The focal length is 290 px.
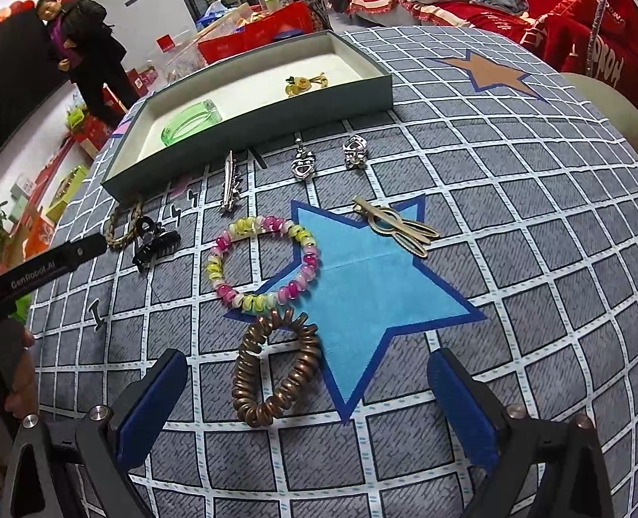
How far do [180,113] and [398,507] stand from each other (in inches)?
15.88

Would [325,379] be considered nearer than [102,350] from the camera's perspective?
Yes

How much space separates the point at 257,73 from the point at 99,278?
327mm

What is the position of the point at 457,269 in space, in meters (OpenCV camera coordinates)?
(0.077, 0.005, 0.145)

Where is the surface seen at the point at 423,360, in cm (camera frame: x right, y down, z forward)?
(5.1, 4.9, 12.6)

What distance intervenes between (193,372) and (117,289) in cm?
10.8

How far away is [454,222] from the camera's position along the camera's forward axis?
16.0cm

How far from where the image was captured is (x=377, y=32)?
368mm

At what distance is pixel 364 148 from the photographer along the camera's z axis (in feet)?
0.661

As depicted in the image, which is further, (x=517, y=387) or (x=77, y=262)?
(x=77, y=262)

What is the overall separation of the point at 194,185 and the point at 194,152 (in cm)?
3.0

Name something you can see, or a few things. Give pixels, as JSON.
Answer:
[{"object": "coil tie", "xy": [276, 366]}]

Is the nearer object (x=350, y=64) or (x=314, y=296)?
(x=314, y=296)

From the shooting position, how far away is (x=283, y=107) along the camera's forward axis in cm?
20.9

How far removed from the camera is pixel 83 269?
210 millimetres

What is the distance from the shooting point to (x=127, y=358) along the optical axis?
15.4 cm

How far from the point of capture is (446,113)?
0.217 meters

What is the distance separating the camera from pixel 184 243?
0.633ft
